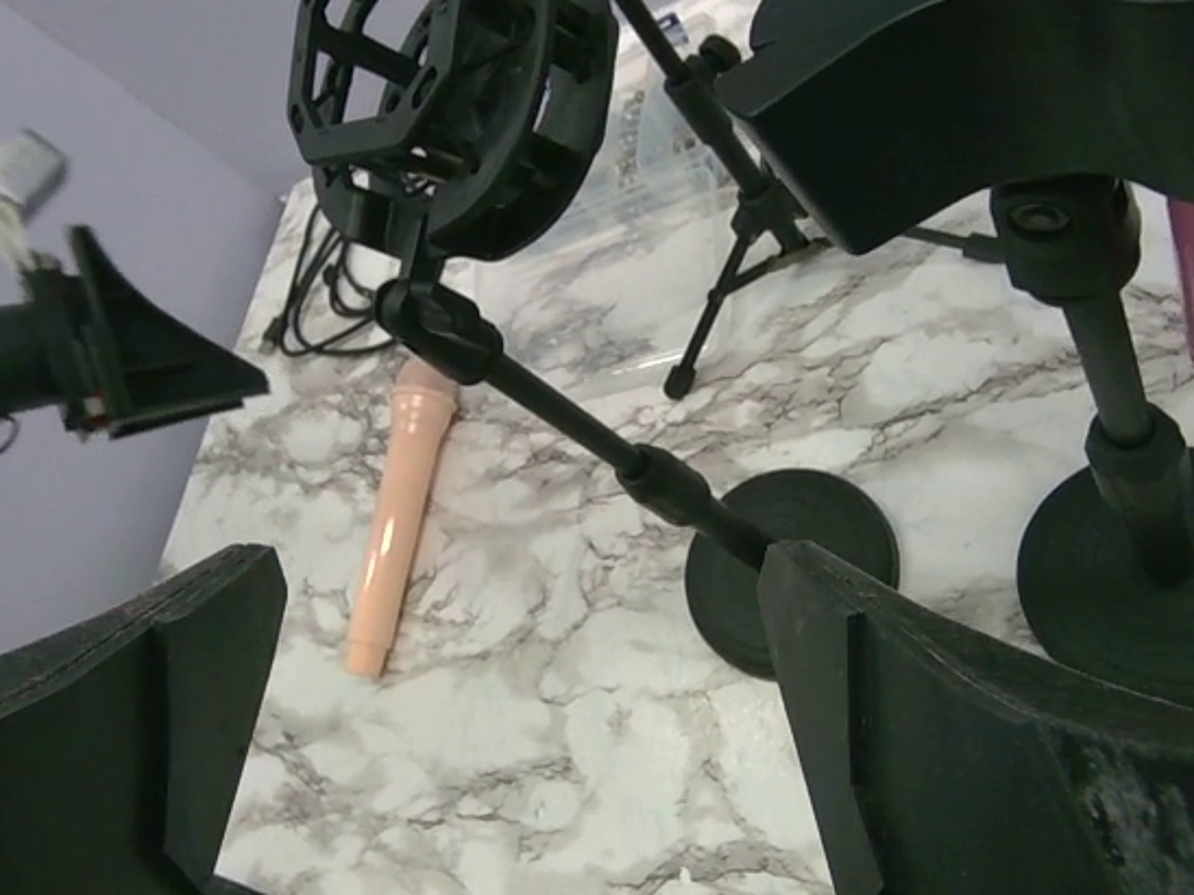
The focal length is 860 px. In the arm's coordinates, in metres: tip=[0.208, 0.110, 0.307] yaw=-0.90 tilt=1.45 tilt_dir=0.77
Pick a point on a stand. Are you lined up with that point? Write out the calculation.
Stand: pixel (1155, 641)
Where the gripper would land if it went straight down: (964, 792)
Offset right in the picture ≈ 0.085 m
Offset up in the picture ≈ 0.043 m
Picture right, in the arm's axes = (cos(yaw), sin(yaw)) = (cos(-0.90), sin(-0.90)) = (0.622, -0.783)
Picture up, in the arm's axes = (-sin(yaw), cos(yaw)) = (0.783, 0.622)
Move = offset right × picture right + offset up × picture up = 0.085 × (0.622, -0.783) + 0.043 × (0.783, 0.622) = (0.087, -0.040) m
Goal = tip + move = (0.208, 0.110) + (0.087, -0.040) = (0.295, 0.070) m
Length of the move = √(0.087² + (-0.040)²) = 0.096 m
Lined up (within 0.02 m)? 0.096 ≥ 0.02, so no
